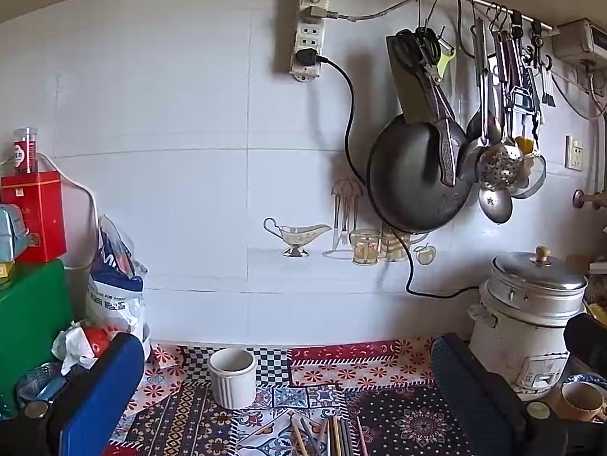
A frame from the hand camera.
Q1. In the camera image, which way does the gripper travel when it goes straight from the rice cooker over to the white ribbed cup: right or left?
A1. left

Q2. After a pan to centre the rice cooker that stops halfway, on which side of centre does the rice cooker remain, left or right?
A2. right

